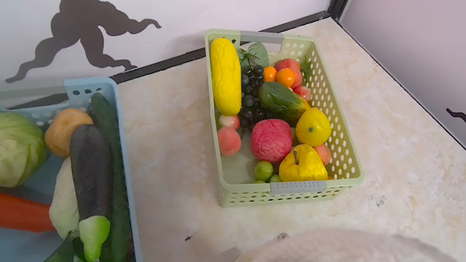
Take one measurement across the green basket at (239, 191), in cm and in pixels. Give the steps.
Real span: about 21.6 cm
Edge pixels: (210, 119), (340, 108)
Span in pixels = sqrt((340 - 210)^2 + (119 - 108)^2) = 130 px
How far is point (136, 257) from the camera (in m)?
0.308
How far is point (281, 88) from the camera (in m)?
0.484
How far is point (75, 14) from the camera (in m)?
0.448
